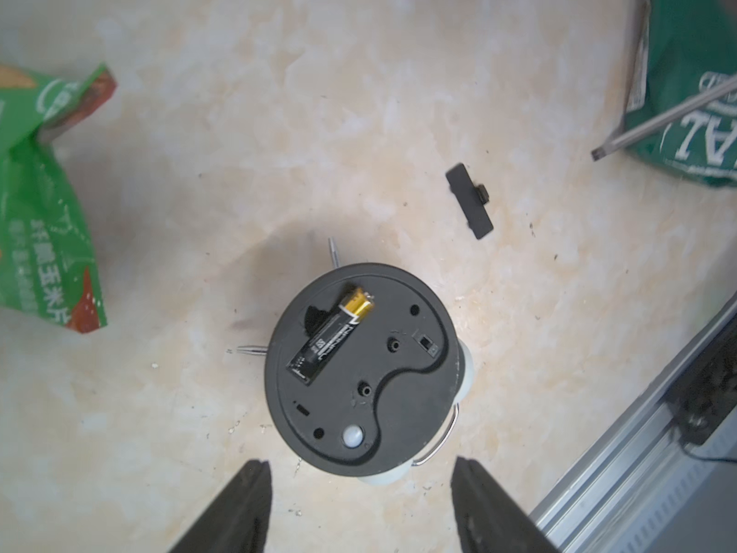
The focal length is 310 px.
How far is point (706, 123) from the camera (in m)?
0.251
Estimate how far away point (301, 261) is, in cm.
21.1
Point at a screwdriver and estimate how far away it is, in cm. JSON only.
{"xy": [685, 107], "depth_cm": 24.8}
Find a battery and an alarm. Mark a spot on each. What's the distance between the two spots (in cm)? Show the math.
Battery: at (328, 338), depth ≈ 16.7 cm
Alarm: at (379, 383), depth ≈ 17.8 cm
Gap in the image plane ≈ 3.8 cm
Depth gap = 17.8 − 16.7 = 1.1 cm
Straight-line distance = √(gap in the image plane² + depth gap²) = √(3.8² + 1.1²) = 4.0 cm
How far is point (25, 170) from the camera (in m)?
0.129
